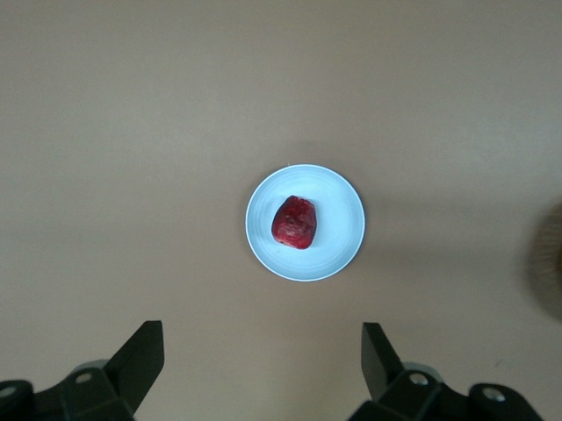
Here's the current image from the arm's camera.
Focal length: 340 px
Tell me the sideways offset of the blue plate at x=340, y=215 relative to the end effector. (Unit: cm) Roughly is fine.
right by 11
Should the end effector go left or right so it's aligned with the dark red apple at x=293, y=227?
right
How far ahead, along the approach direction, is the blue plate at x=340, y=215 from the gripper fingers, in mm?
419
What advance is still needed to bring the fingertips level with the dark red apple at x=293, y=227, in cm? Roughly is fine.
35
